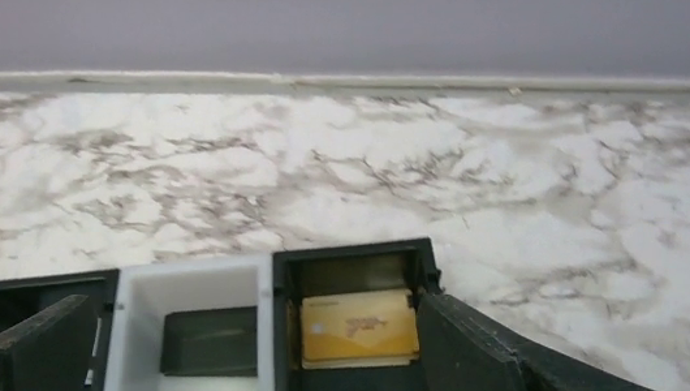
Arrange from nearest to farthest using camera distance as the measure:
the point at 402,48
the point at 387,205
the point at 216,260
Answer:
the point at 216,260
the point at 387,205
the point at 402,48

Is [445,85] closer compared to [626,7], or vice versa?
[626,7]

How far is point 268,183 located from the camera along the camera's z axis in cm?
56.7

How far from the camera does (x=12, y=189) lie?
58.3 cm

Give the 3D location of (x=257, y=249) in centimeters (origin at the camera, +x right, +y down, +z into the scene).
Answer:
(-8.3, 5.1, 52.1)

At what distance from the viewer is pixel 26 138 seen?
0.626 m

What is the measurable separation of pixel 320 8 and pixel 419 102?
141 mm

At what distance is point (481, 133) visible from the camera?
58.6 cm

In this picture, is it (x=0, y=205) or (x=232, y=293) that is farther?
(x=0, y=205)

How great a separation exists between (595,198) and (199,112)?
41.1 cm

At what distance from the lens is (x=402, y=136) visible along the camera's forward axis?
0.591 m

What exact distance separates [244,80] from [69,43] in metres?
0.219

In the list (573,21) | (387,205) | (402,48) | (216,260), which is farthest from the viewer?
(402,48)

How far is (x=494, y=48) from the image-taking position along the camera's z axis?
61.3cm

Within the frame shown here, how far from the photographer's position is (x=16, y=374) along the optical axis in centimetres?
9.4

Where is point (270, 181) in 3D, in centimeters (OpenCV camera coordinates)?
(-7.6, -1.3, 56.6)

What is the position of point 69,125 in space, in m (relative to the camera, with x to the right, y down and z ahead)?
(-0.321, -0.082, 0.633)

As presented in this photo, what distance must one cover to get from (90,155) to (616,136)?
21.28 inches

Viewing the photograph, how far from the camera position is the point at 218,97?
0.642m

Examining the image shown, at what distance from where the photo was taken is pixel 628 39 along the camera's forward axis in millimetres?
589

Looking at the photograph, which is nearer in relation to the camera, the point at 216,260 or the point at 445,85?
the point at 216,260

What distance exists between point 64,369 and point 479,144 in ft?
1.668

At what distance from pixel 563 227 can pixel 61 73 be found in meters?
0.602
